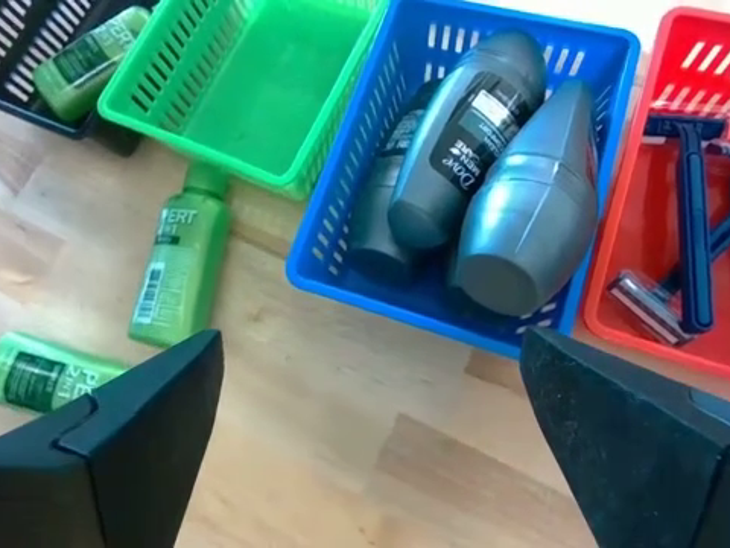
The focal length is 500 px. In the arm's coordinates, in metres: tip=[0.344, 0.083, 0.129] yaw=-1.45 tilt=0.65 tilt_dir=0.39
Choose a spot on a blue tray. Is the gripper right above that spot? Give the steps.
Blue tray: at (355, 267)
Going straight down, the gripper lands at: (416, 387)
Gap right in the image ~ -0.025 m
Gap up in the image ~ 0.053 m
Image right, in the arm's axes = (cos(yaw), sin(yaw)) = (cos(-1.45), sin(-1.45)) = (0.121, -0.993)
Image up, in the arm's axes = (-sin(yaw), cos(yaw)) = (0.993, 0.121)
Move = gap right * image right + gap up * image up = -0.025 * (0.121, -0.993) + 0.053 * (0.993, 0.121) = (0.050, 0.031) m
Target = tip + move = (0.344, 0.083) + (0.050, 0.031) = (0.394, 0.114) m
Length of the move = sqrt(0.050**2 + 0.031**2) = 0.059 m
Lined up (within 0.02 m)? 0.059 >= 0.02, so no
